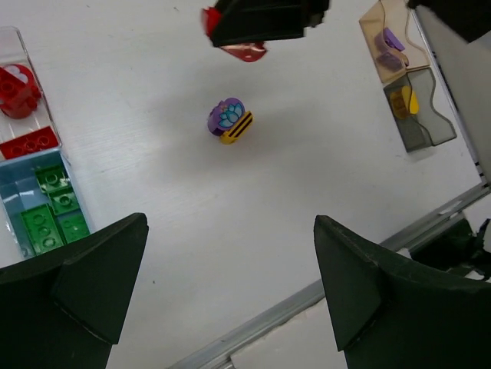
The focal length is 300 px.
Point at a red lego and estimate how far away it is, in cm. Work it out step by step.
Pixel: (19, 90)
Opposite edges: (20, 64), (20, 118)
Size in the image = 118 - 64 = 54 px
True size ~ 6.9 cm
Distance = focal length * true size / size in the image = 300 * 6.9 / 54 = 38.3 cm
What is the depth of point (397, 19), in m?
0.659
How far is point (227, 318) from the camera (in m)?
0.465
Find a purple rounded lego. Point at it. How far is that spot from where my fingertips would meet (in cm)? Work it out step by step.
Where the fingertips would meet: at (228, 221), depth ~ 14.9 cm
Purple rounded lego: at (225, 114), depth ~ 48.2 cm
Ahead = object depth - fingertip depth = 48.2 - 14.9 = 33.3 cm
Right of the fingertips ~ -1.7 cm
Down from the fingertips ~ -13.2 cm
Total distance = sqrt(ahead**2 + right**2 + down**2) = sqrt(33.3**2 + (-1.7)**2 + (-13.2)**2) = 35.9 cm
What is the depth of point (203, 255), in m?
0.467
